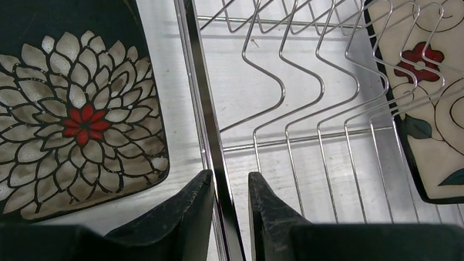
The separation between the fingertips and the rack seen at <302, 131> measures 5.9 in.
The lateral shift required before the jaws line up with the cream floral square plate seen at <82, 141> is 4.0 in left.
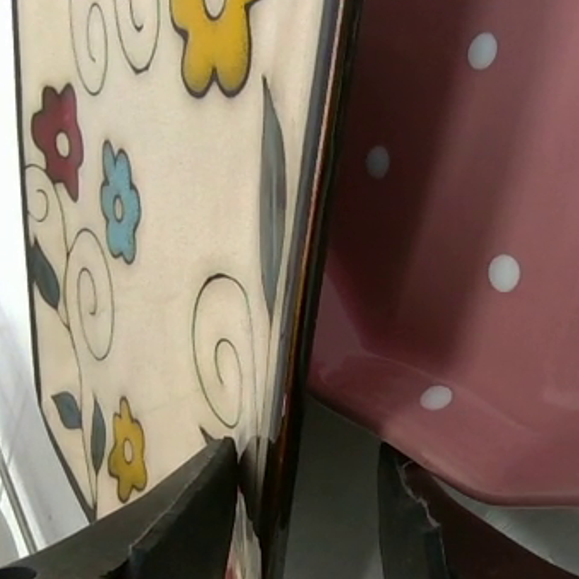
The separation between the fingertips and the cream floral square plate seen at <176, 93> measures 3.5 in.
